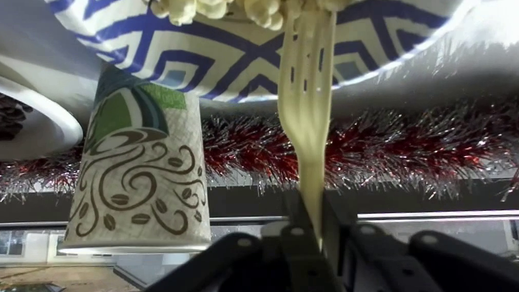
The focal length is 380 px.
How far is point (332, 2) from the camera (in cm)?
15.6
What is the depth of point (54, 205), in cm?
54.1
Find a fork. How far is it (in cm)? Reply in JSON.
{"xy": [307, 57], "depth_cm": 16.4}
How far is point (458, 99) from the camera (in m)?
0.285
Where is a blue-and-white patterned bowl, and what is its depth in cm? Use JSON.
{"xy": [209, 58], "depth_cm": 18.8}
